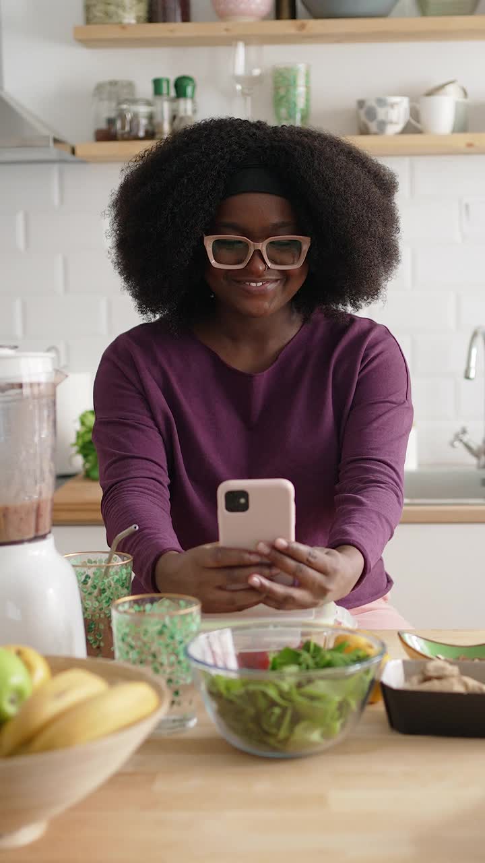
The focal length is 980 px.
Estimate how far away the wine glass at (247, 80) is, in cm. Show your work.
Endpoints: (247, 44), (247, 118)
Actual span ≈ 20.4 cm
Span in the image = 118 - 44 = 74 px
Depth = focal length × actual span / span in the image = 980 × 20.4 / 74 = 270.2 cm
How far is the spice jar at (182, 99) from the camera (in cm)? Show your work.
Endpoints: (185, 75), (183, 128)
Actual span ≈ 14.7 cm
Span in the image = √((185 - 183)² + (128 - 75)²) = 53 px
Depth = focal length × actual span / span in the image = 980 × 14.7 / 53 = 271.8 cm
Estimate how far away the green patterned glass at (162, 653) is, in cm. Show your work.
Endpoints: (160, 594), (160, 730)
Actual span ≈ 13.0 cm
Span in the image = 730 - 594 = 136 px
Depth = focal length × actual span / span in the image = 980 × 13.0 / 136 = 93.7 cm
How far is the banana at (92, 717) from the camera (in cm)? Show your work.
Endpoints: (25, 753), (154, 689)
Actual span ≈ 10.4 cm
Span in the image = √((154 - 25)² + (753 - 689)²) = 144 px
Depth = focal length × actual span / span in the image = 980 × 10.4 / 144 = 70.8 cm
